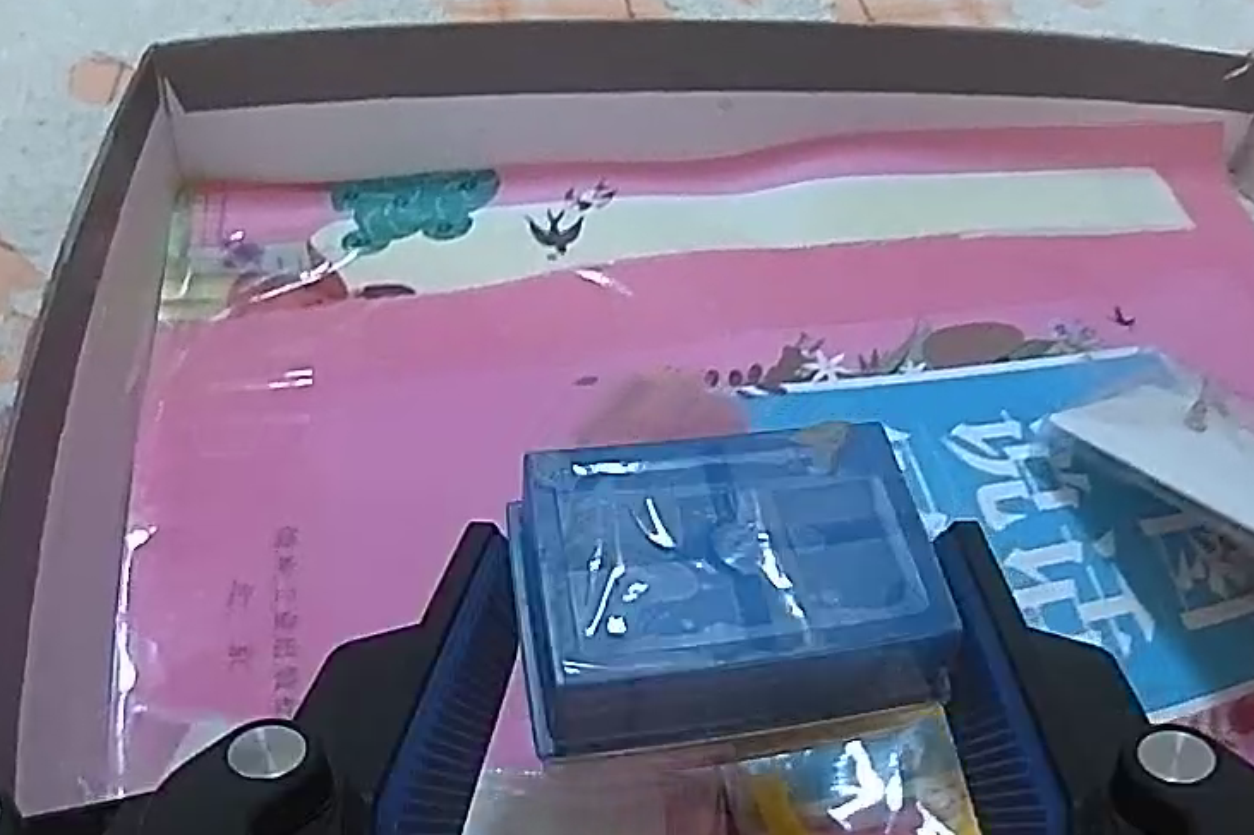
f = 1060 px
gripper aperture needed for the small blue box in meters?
~0.041m
